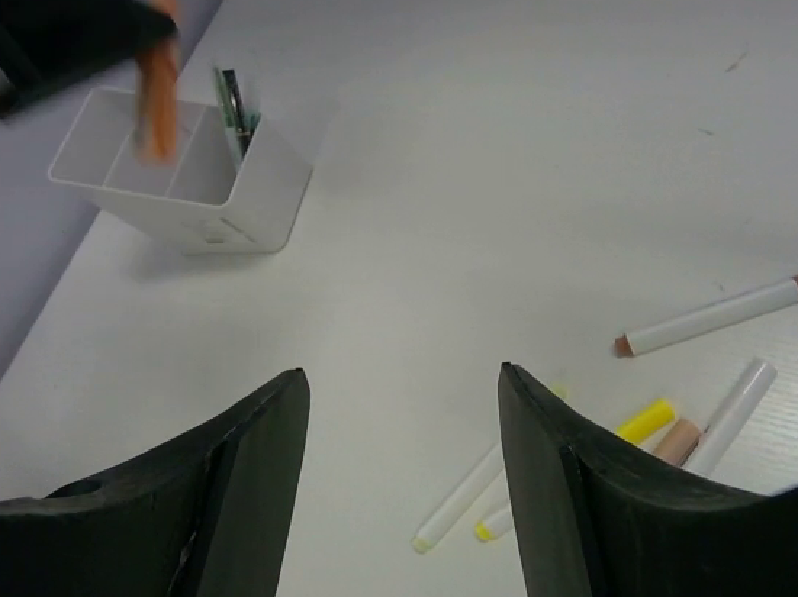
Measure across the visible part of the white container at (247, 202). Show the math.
True size ≈ 19.7 cm
Edges: (70, 130), (298, 211)
Apparent size = sqrt((298 - 70)^2 + (211 - 130)^2) = 242 px
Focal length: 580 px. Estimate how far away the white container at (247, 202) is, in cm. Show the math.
Depth = focal length * true size / apparent size = 580 * 19.7 / 242 = 47.2 cm
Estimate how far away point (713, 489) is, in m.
0.073
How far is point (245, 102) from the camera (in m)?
0.621
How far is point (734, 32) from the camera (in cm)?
37.1
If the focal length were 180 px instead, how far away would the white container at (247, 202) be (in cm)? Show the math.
Depth = focal length * true size / apparent size = 180 * 19.7 / 242 = 14.7 cm
